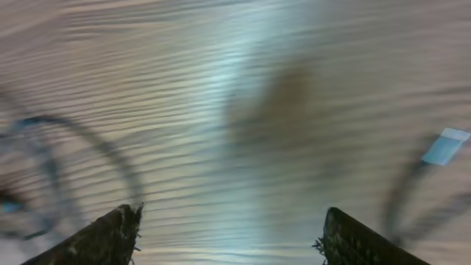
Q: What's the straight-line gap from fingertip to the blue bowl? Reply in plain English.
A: I can't answer that: there isn't a blue bowl in the photo.
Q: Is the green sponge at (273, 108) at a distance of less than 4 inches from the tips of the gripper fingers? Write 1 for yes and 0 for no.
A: I can't see the green sponge here.
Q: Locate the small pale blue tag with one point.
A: (445, 146)
